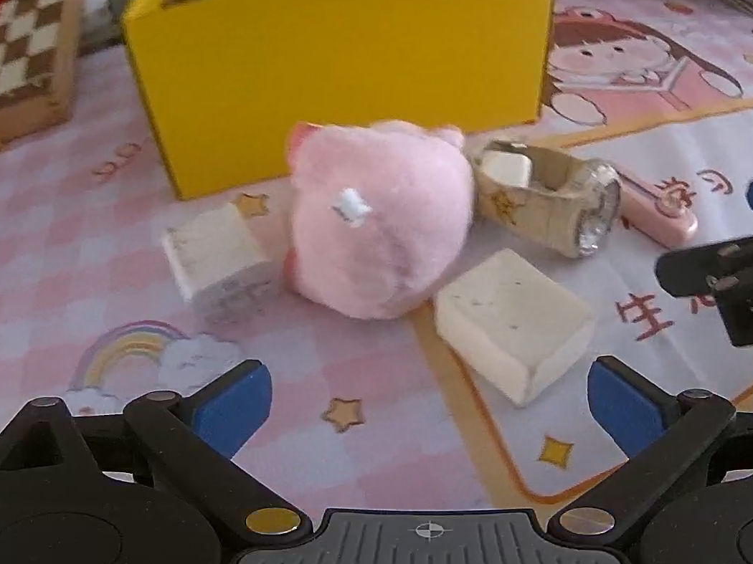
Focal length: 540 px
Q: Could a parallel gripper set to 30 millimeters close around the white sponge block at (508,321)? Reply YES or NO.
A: NO.
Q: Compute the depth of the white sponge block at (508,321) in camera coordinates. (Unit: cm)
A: 19.9
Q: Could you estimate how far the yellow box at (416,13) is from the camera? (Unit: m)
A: 0.264
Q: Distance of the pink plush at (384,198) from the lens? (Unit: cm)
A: 18.8
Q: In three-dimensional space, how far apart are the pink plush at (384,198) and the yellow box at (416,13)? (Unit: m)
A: 0.129
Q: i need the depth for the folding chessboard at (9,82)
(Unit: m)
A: 0.331
